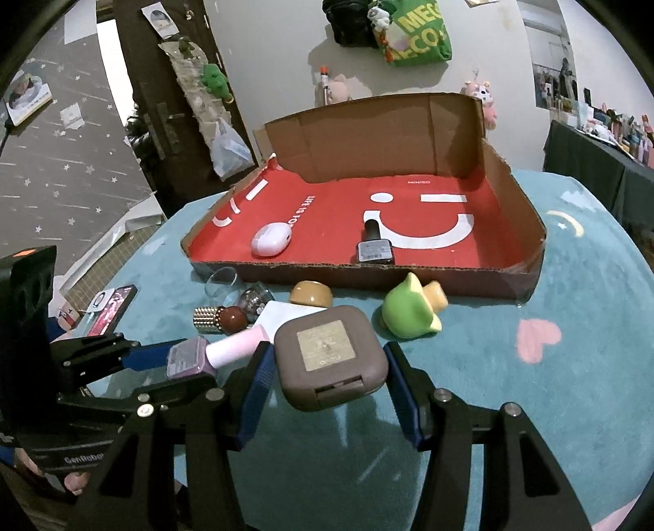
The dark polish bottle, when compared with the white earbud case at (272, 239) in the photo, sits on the right.
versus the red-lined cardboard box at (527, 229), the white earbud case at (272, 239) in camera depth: farther
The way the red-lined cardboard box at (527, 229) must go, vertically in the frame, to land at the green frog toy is down.
